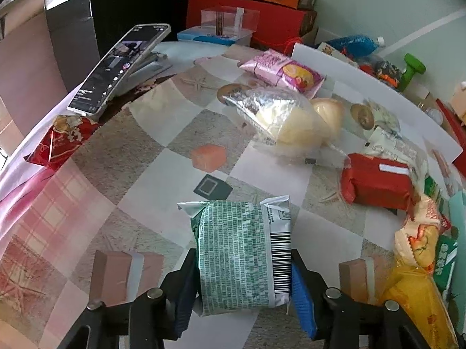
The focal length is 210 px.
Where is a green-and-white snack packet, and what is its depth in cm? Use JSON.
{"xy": [243, 239], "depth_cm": 10.6}
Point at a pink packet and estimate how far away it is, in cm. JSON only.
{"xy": [271, 66], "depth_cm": 21.5}
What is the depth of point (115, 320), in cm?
6.3
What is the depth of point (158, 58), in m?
0.242
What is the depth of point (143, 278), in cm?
11.9
